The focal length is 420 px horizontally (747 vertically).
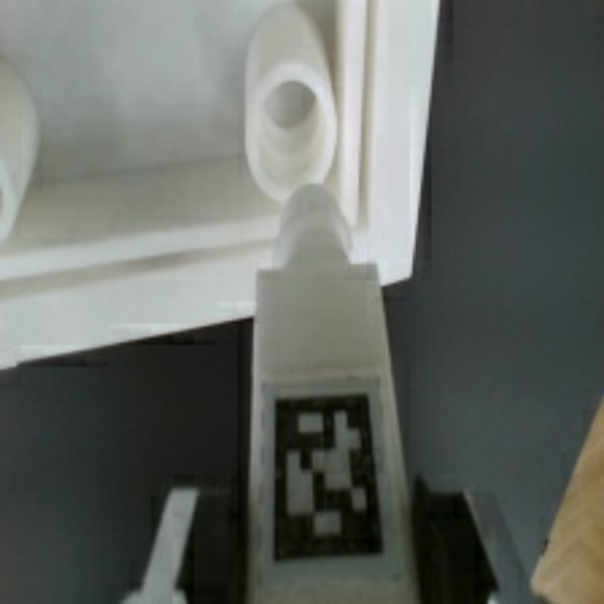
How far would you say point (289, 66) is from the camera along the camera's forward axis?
0.148m

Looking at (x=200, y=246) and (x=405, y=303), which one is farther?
(x=405, y=303)

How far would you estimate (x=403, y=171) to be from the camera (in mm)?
165

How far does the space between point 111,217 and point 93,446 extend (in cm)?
11.6

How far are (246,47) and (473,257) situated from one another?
0.134 m

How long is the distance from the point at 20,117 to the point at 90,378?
9.6 centimetres

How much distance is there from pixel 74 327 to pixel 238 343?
0.081 metres

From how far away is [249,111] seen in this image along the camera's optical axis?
0.154 meters

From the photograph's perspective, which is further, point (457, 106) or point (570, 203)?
point (570, 203)

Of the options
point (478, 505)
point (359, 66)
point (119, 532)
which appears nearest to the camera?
point (478, 505)

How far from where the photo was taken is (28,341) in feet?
0.587

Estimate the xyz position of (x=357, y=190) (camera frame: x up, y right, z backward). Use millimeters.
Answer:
(24, 20, -167)

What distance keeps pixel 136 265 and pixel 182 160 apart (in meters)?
0.033

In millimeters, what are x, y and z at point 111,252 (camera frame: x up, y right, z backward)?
(10, -76, -168)

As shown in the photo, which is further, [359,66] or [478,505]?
[359,66]

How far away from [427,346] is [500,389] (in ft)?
0.199

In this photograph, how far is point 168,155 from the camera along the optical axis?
0.183 m

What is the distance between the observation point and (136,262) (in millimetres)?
173

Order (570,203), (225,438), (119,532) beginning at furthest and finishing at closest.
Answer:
1. (119,532)
2. (225,438)
3. (570,203)

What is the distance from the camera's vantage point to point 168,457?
26.5 centimetres

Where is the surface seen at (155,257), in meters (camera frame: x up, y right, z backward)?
(0.009, -0.061, -0.173)

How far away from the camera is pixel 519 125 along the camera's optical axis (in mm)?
198

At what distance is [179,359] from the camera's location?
233 millimetres
